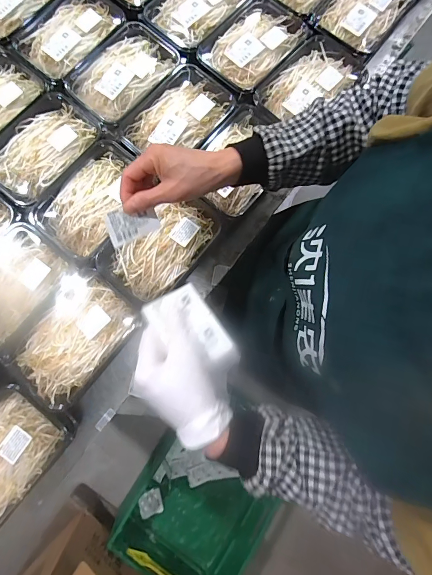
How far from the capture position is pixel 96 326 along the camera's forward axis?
47.8 centimetres

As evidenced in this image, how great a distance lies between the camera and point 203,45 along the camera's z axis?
0.537 m

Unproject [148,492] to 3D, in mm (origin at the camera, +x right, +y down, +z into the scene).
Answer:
(-259, 756, 1350)

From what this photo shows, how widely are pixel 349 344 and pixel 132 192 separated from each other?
0.262m

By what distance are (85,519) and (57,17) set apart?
1.390 meters

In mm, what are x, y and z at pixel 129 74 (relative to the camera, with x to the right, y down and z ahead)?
(-145, -360, 514)

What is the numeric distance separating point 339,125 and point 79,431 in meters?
0.611

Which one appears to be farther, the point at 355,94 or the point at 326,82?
the point at 326,82

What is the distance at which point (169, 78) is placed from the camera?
53.6cm

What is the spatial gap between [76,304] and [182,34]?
0.491m

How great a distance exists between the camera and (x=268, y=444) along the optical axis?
32.4cm

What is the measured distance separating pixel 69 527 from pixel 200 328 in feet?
4.039

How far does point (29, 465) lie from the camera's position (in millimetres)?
468

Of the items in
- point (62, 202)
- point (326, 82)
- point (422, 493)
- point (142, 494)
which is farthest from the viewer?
point (142, 494)

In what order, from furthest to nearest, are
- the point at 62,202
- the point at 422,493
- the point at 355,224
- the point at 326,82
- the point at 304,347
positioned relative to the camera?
the point at 326,82 → the point at 62,202 → the point at 304,347 → the point at 355,224 → the point at 422,493

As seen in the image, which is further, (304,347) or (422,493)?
(304,347)

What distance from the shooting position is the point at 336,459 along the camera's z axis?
13.54 inches

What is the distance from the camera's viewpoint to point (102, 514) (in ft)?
4.263

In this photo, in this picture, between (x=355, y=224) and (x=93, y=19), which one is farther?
(x=93, y=19)

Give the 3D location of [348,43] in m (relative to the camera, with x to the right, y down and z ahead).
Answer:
(0.232, -0.432, 0.562)

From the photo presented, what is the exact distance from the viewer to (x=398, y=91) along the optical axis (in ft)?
1.078

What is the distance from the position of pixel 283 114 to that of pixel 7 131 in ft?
1.488

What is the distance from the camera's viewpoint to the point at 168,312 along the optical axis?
0.352 metres
